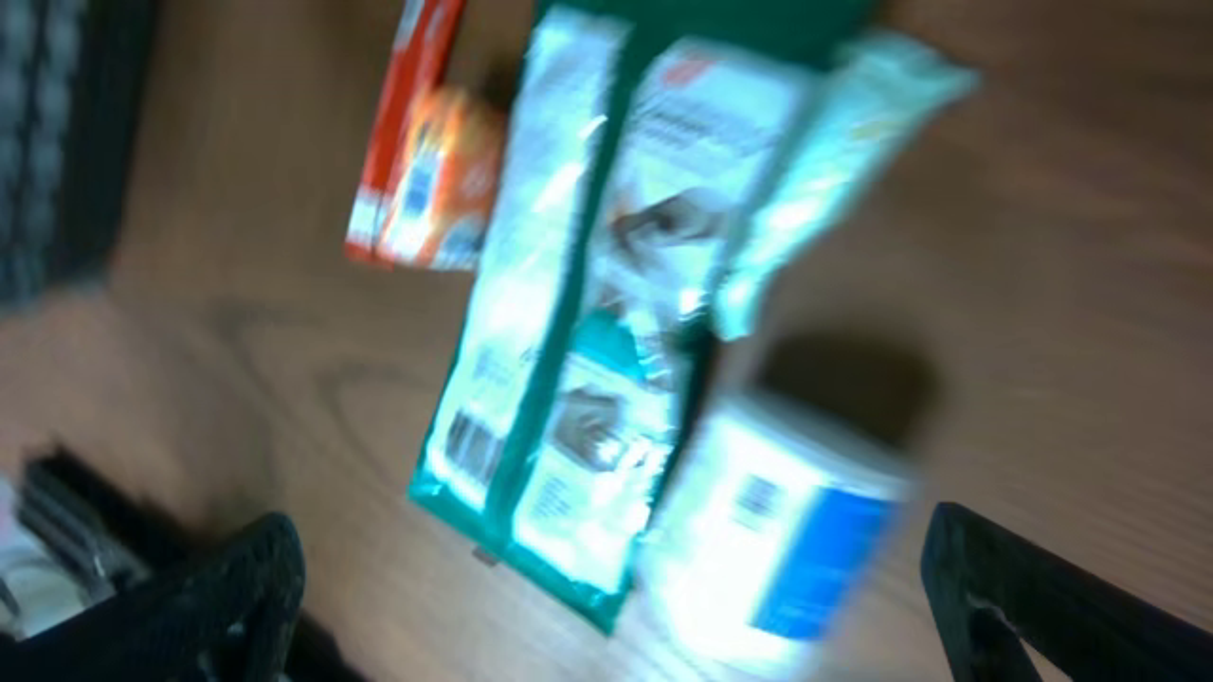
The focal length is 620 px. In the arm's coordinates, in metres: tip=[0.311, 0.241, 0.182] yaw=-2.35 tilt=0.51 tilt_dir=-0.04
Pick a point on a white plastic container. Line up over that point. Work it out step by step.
White plastic container: at (789, 491)
Where the gripper would land: (735, 417)
Offset right in the picture ≈ 0.020 m
Offset up in the picture ≈ -0.021 m
Picture right, in the arm's axes = (cos(yaw), sin(yaw)) = (cos(-2.35), sin(-2.35)) = (-0.703, -0.711)
Picture up, in the arm's axes = (-sin(yaw), cos(yaw)) = (0.711, -0.703)
Move = offset right × picture right + offset up × picture up = 0.020 × (-0.703, -0.711) + (-0.021) × (0.711, -0.703) = (-0.029, 0.001) m
New position = tip + move = (0.311, 0.241) + (-0.029, 0.001) = (0.282, 0.242) m
Length of the move = √((-0.029)² + 0.001²) = 0.029 m
Lined up before moving (within 0.02 m)? 0.029 ≥ 0.02, so no
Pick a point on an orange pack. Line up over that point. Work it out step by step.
Orange pack: at (448, 163)
Where the gripper would land: (735, 417)
Offset right in the picture ≈ -0.127 m
Offset up in the picture ≈ 0.100 m
Picture right, in the arm's axes = (cos(yaw), sin(yaw)) = (cos(-2.35), sin(-2.35)) = (-0.703, -0.711)
Picture up, in the arm's axes = (-sin(yaw), cos(yaw)) = (0.711, -0.703)
Move = offset right × picture right + offset up × picture up = -0.127 × (-0.703, -0.711) + 0.100 × (0.711, -0.703) = (0.160, 0.020) m
New position = tip + move = (0.311, 0.241) + (0.160, 0.020) = (0.471, 0.261) m
Length of the move = √(0.160² + 0.020²) = 0.161 m
Lined up before moving (within 0.02 m)? 0.161 ≥ 0.02, so no
